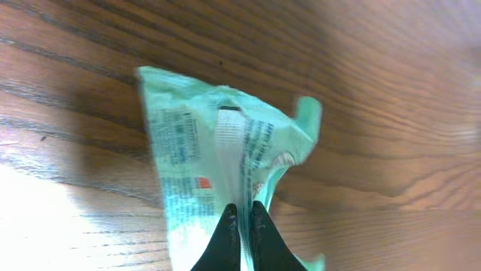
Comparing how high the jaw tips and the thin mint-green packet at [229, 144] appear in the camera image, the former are lower.
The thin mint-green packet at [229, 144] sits 5 cm from the gripper's fingertips.
